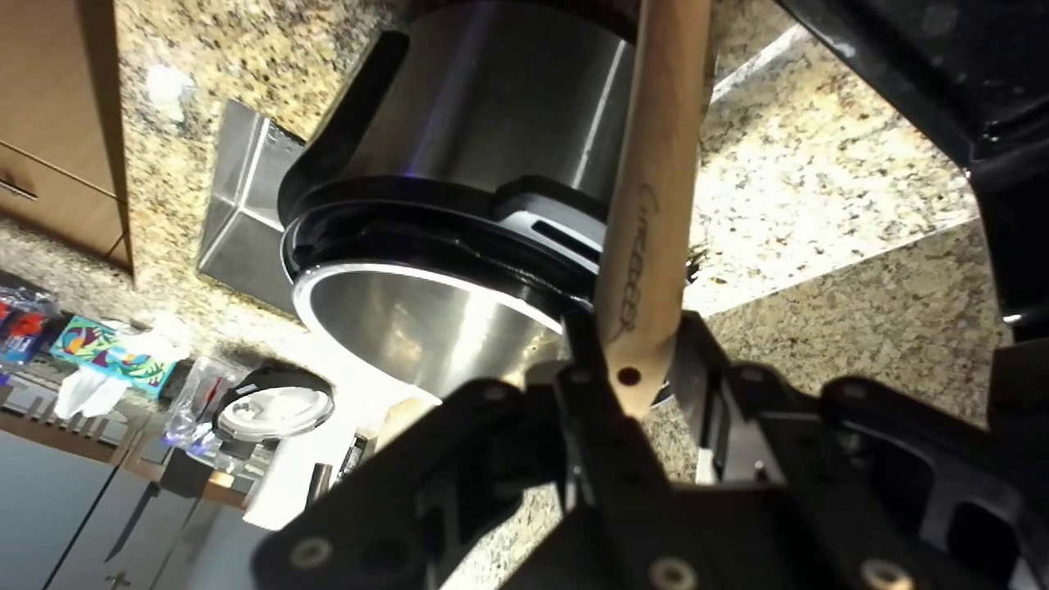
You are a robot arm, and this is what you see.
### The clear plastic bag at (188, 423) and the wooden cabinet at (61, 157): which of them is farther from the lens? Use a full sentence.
Measured from the camera, the farther of the clear plastic bag at (188, 423) and the wooden cabinet at (61, 157) is the clear plastic bag.

